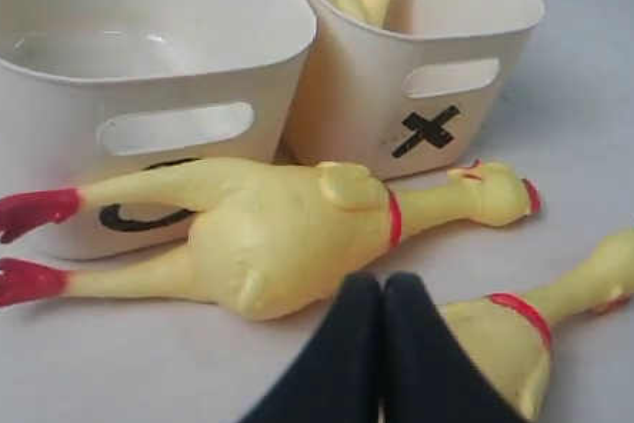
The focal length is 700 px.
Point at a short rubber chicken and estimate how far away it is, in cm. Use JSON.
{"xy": [279, 232], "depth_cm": 36.8}
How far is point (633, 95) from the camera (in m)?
0.731
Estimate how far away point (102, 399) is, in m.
0.354
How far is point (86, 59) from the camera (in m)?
0.540
